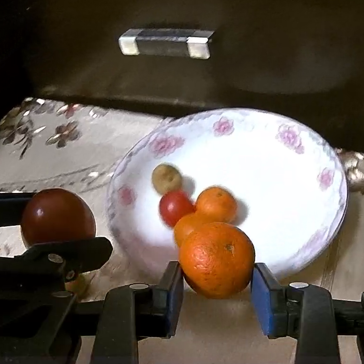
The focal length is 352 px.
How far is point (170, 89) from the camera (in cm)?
35.1
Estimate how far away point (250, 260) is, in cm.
13.5
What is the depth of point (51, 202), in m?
0.163
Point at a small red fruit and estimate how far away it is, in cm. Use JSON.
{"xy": [174, 207], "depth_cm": 25.0}
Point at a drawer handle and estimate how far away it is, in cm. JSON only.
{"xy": [165, 42], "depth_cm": 29.1}
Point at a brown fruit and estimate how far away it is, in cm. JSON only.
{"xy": [165, 178], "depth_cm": 27.4}
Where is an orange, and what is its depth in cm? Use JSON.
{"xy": [216, 259], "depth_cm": 12.9}
